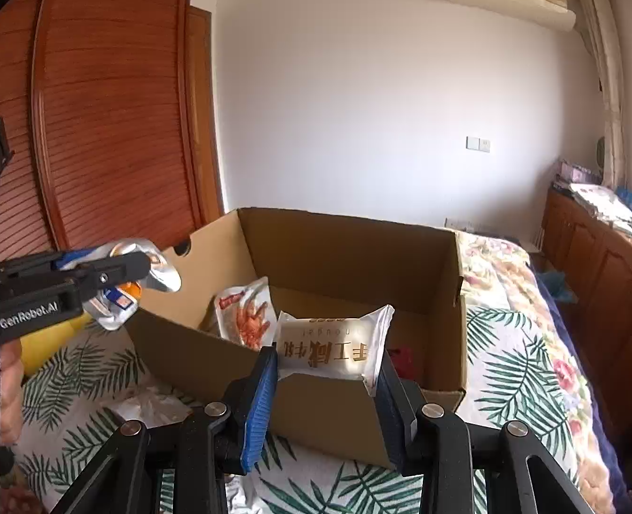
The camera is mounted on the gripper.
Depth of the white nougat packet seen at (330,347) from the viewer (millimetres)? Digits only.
100
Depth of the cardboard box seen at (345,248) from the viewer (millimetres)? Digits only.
371
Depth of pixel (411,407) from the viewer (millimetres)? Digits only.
73
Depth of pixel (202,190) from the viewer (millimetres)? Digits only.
1297
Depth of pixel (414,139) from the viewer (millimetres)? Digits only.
1748
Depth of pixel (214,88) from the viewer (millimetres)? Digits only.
1950
